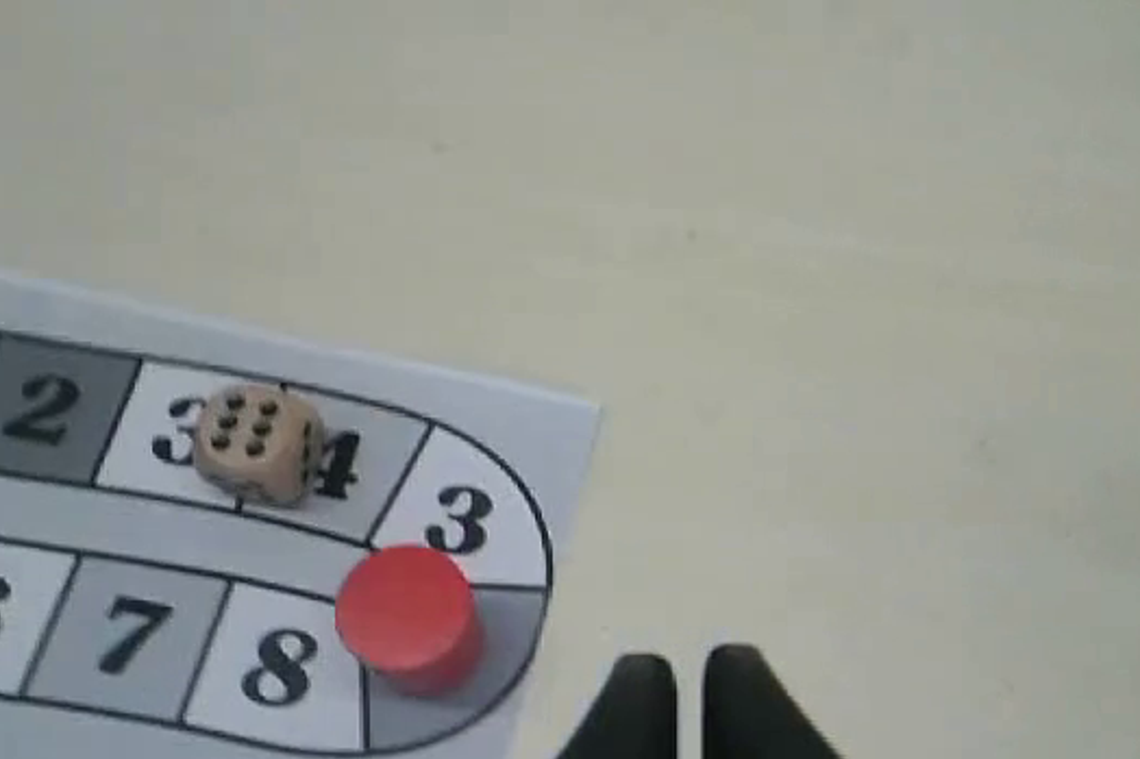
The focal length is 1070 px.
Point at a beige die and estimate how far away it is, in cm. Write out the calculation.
Location: (259, 436)
Endpoints: (238, 494), (279, 391)
Size in the image = sqrt((279 - 238)**2 + (494 - 391)**2) = 111 px
Physical size ~ 3.3 cm
Depth = focal length * physical size / size in the image = 1070 * 3.3 / 111 = 31.8 cm
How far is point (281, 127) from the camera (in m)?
0.382
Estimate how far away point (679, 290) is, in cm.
37.1
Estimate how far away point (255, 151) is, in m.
0.378
